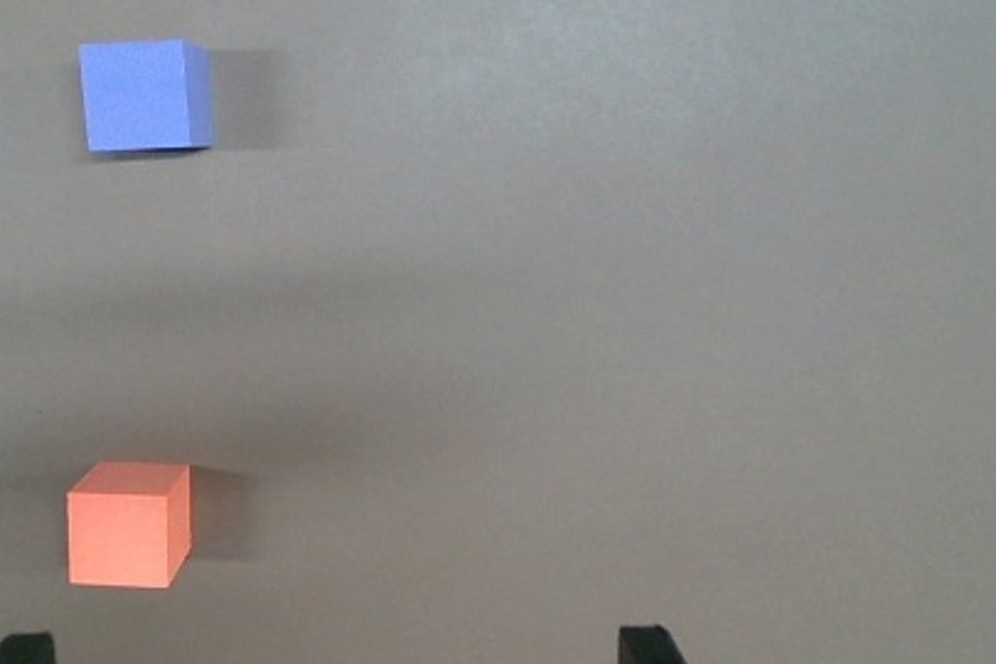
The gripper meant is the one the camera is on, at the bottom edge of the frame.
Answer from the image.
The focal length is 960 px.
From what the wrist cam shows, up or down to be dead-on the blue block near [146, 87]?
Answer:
up
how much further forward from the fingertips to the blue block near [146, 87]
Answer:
15.4 inches
